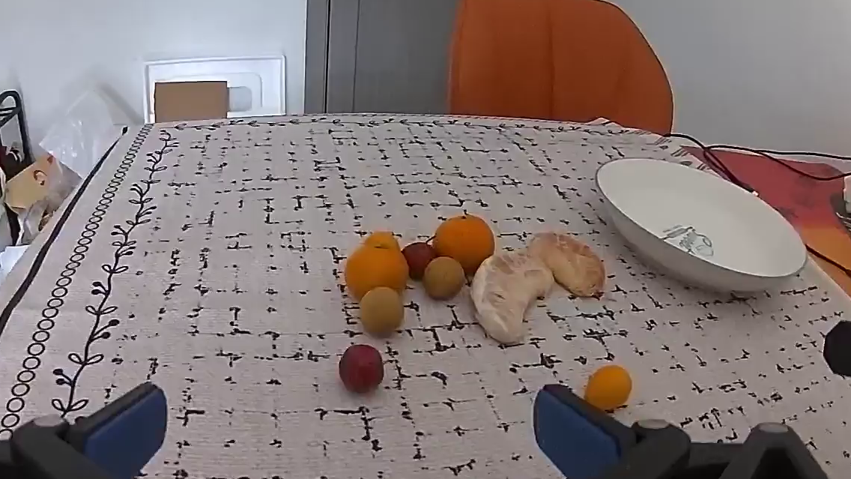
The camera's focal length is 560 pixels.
The small orange fruit near (464, 238) has a width of 37 millimetres.
Between the small orange fruit near (464, 238) and the white plate near (706, 232), the one closer to the camera is the small orange fruit.
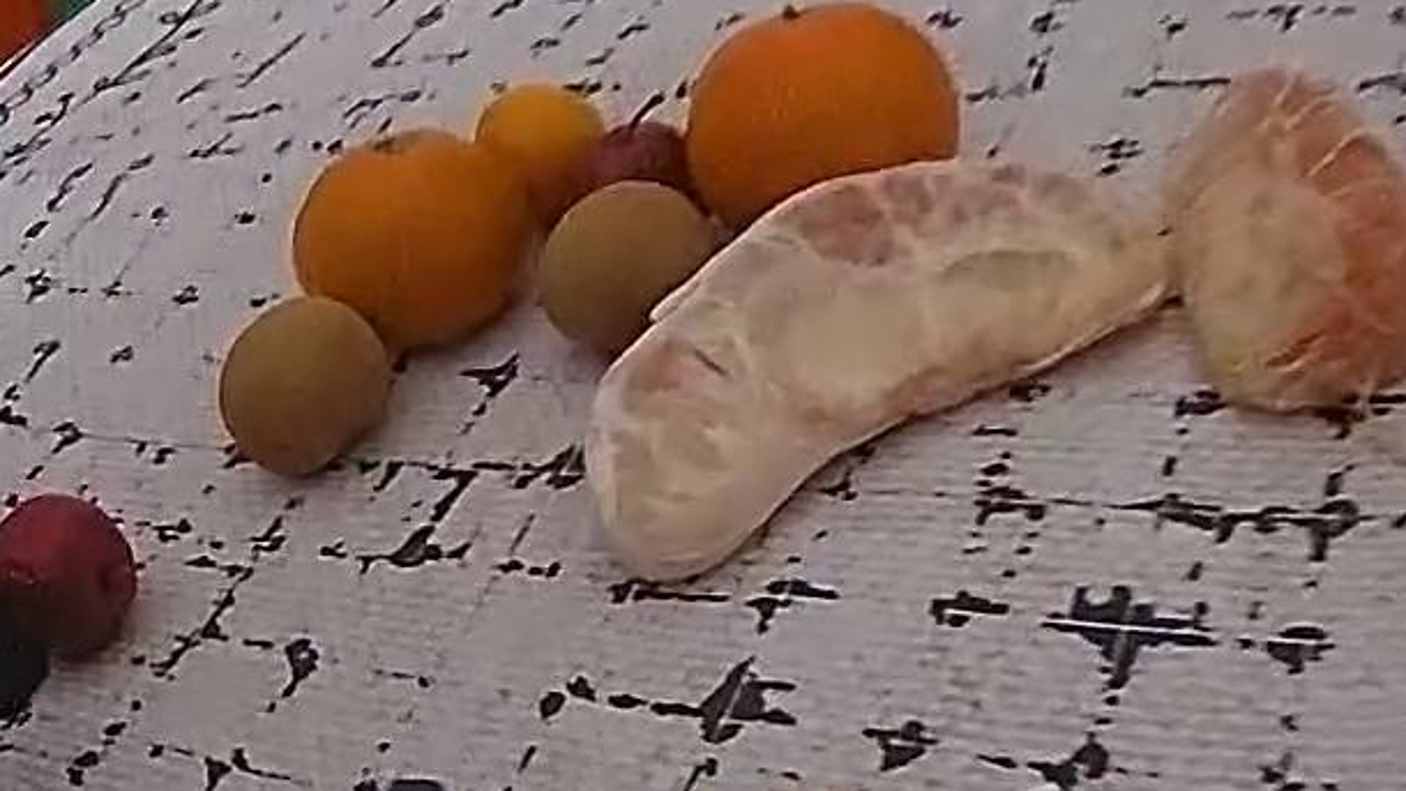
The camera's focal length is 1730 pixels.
The small orange near (416, 234) has a width of 37 millimetres.
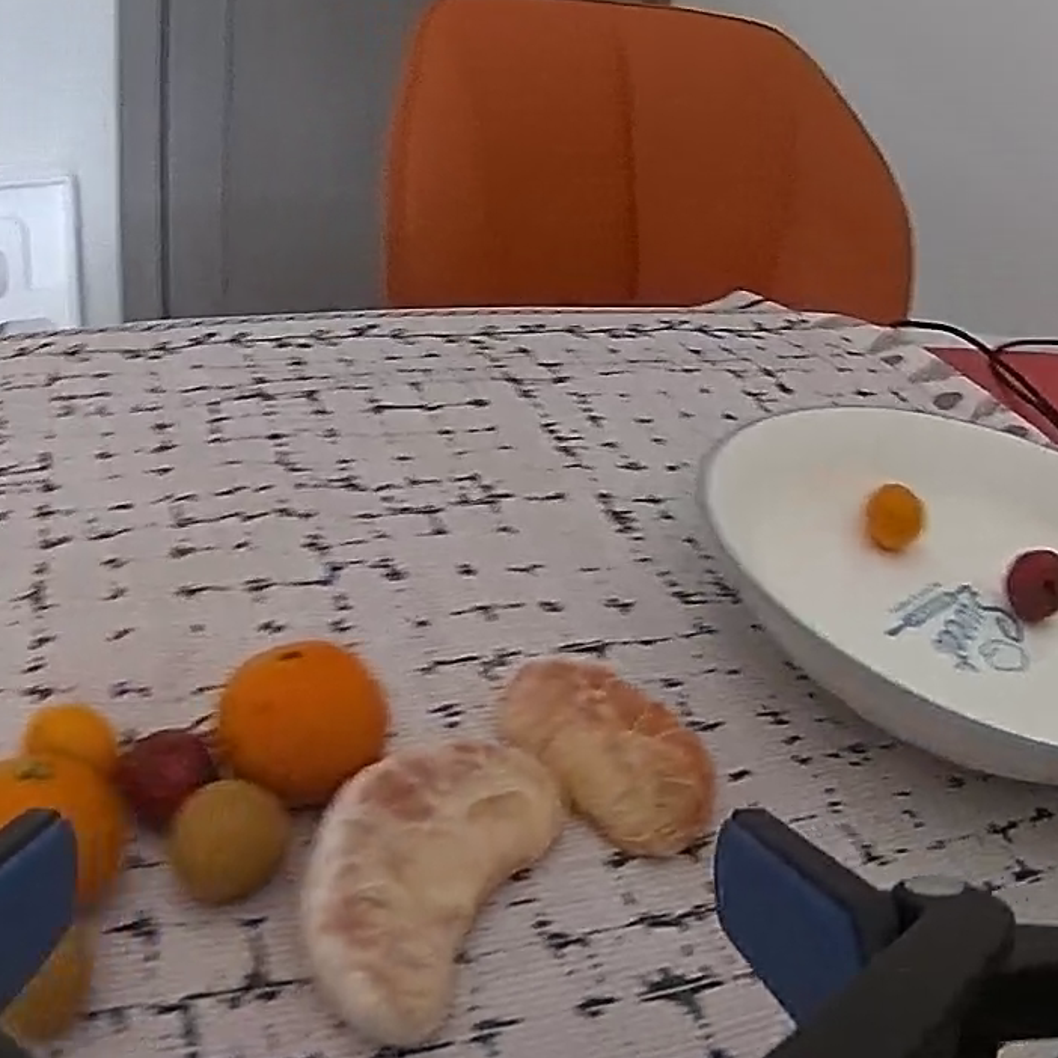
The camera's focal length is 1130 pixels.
The small yellow-brown round fruit near (232, 828) has a width of 28 millimetres.
